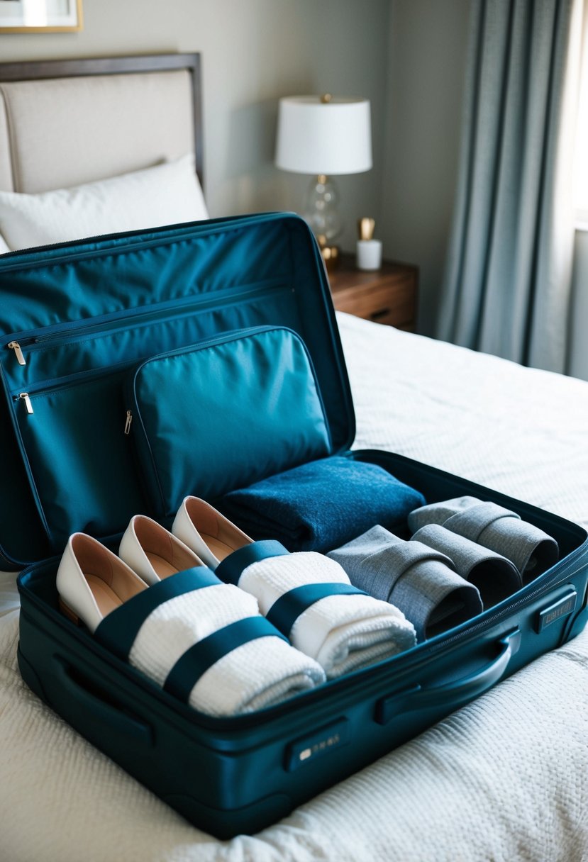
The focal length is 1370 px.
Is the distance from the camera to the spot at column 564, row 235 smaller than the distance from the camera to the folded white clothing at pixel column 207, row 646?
No
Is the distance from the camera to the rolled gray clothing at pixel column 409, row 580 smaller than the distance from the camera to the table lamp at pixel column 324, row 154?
Yes
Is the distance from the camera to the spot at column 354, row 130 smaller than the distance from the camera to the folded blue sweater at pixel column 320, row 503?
No
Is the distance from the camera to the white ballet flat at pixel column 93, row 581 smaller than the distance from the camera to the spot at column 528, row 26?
Yes
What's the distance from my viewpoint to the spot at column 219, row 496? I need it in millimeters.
Roughly 2218 mm.
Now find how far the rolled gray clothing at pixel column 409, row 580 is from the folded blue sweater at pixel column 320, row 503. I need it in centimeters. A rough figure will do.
It's about 27 cm.
